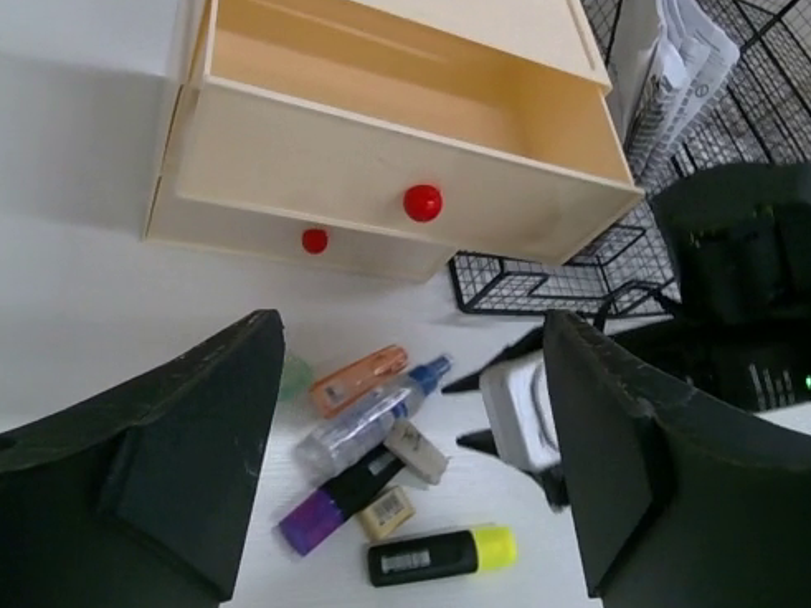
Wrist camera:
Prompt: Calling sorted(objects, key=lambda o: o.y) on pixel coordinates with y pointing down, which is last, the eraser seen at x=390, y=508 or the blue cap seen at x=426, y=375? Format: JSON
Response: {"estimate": "the eraser"}

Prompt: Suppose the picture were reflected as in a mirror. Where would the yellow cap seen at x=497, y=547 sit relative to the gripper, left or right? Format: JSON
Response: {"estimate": "left"}

